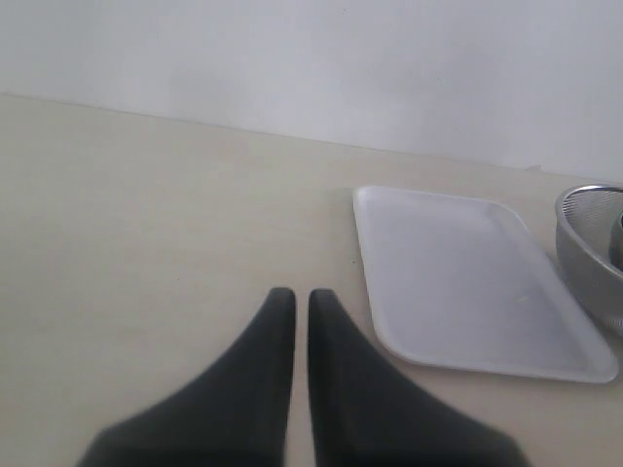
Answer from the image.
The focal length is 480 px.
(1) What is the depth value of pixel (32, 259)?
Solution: Pixel (32, 259) sits about 39 cm away.
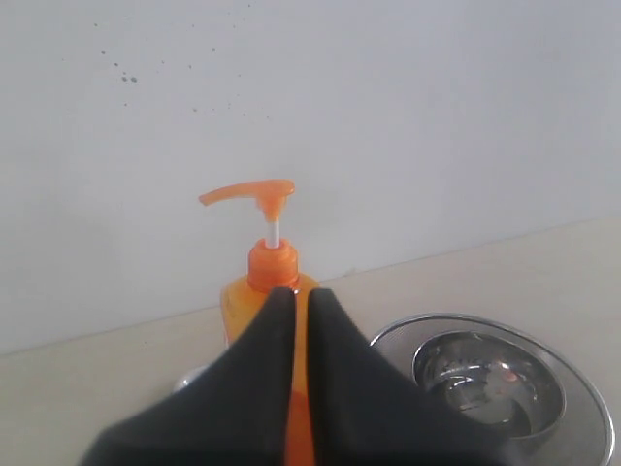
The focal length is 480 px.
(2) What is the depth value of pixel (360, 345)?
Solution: Pixel (360, 345) sits about 8 cm away.
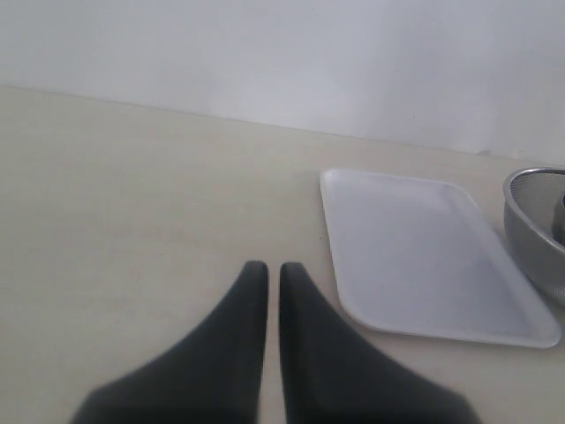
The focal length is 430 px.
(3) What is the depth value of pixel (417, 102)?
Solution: Pixel (417, 102) sits about 67 cm away.
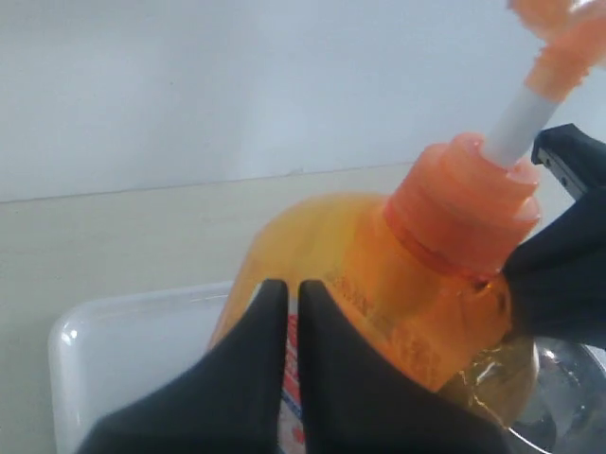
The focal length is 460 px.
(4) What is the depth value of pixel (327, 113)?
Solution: Pixel (327, 113) sits about 50 cm away.
